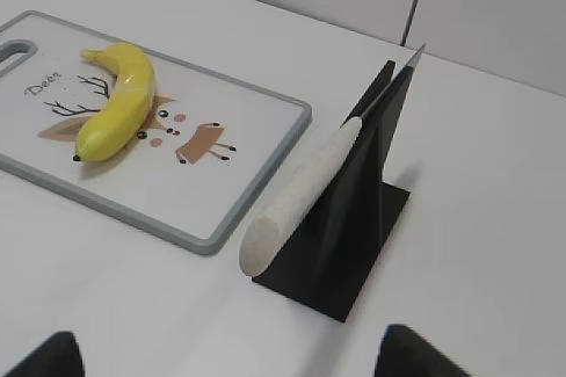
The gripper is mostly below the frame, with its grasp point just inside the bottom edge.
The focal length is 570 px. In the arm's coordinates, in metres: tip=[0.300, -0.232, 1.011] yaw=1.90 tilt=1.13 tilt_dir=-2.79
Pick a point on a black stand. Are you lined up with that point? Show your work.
Black stand: at (323, 266)
Going straight down, the gripper lands: below the picture
Gap right in the picture ≈ 0.065 m
Gap up in the picture ≈ 0.205 m
Picture right, in the arm's axes = (cos(yaw), sin(yaw)) = (cos(1.90), sin(1.90)) = (-0.323, 0.946)
Picture up, in the arm's axes = (-sin(yaw), cos(yaw)) = (-0.946, -0.323)
Move = gap right · picture right + gap up · picture up = 0.065 · (-0.323, 0.946) + 0.205 · (-0.946, -0.323) = (-0.215, -0.005) m
Goal = tip + move = (0.300, -0.232) + (-0.215, -0.005) = (0.085, -0.237) m
Distance to move = √((-0.215)² + (-0.005)²) = 0.215 m
Lined up (within 0.02 m)? 0.215 ≥ 0.02, so no
